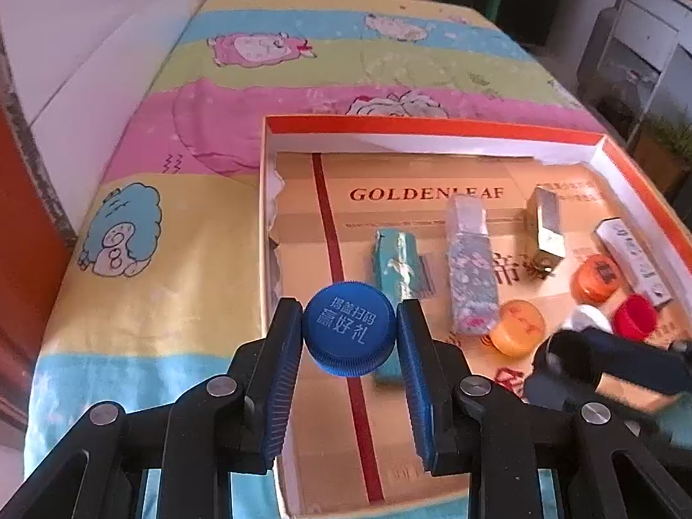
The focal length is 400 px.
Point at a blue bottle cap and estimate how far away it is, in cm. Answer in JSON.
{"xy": [346, 322], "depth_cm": 11.6}
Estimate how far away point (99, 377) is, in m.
0.146
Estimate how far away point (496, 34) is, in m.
0.580
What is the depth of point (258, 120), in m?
0.303
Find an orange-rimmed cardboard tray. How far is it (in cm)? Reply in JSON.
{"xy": [335, 179], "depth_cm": 26.2}
